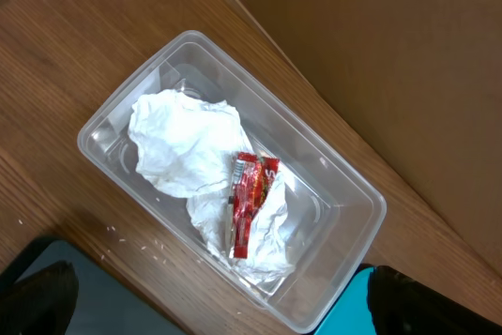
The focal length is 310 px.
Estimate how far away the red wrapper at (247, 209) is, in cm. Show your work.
Actual size: about 13.2 cm
Endpoints: (239, 257), (258, 156)
Apparent size = sqrt((258 - 239)^2 + (257 - 156)^2) = 103 px
Depth = focal length * actual size / apparent size = 310 * 13.2 / 103 = 39.7 cm
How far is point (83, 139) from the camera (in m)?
0.295
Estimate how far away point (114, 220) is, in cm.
39.0
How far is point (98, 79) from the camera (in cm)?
41.5
